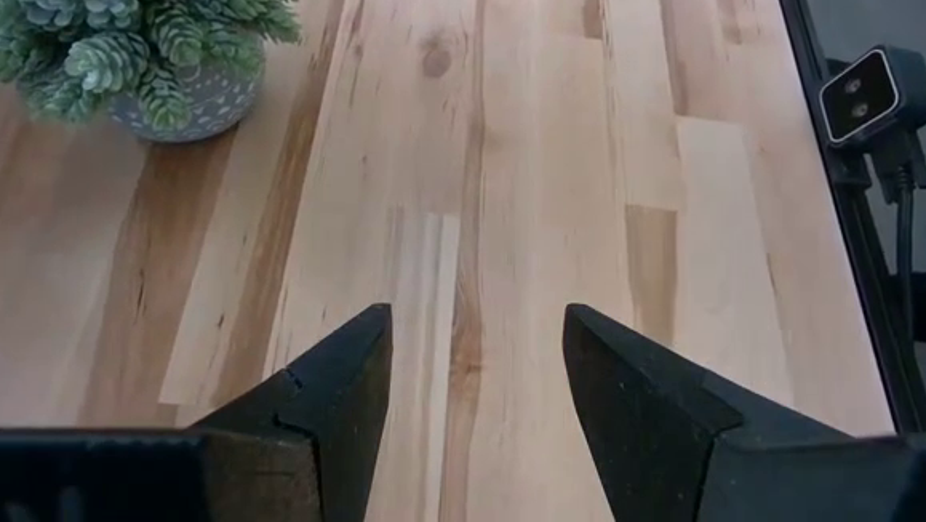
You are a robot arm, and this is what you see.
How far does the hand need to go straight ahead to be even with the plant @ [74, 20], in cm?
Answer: Around 11 cm forward.
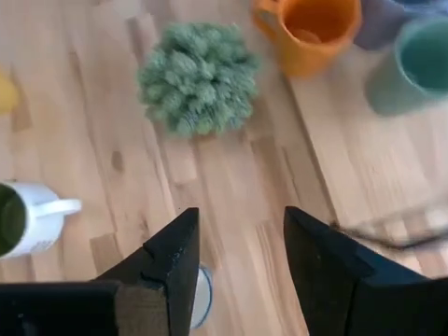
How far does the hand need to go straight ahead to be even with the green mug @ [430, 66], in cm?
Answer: Around 28 cm forward.
